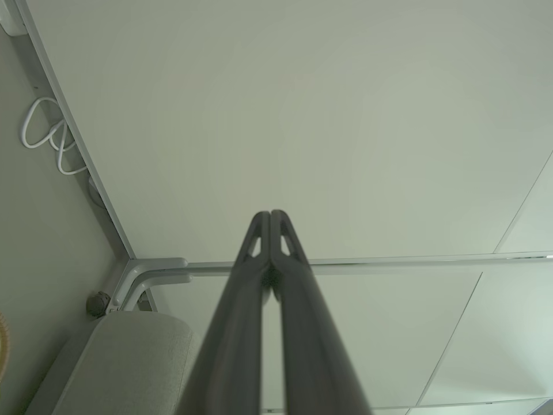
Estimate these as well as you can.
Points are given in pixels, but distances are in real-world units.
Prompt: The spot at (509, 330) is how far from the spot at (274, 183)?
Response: 117.4cm

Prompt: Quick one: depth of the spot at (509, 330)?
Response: 112.3cm

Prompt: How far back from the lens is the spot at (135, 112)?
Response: 63.9cm

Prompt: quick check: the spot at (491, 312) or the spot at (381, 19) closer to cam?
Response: the spot at (381, 19)

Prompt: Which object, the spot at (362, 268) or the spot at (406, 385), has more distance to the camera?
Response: the spot at (406, 385)

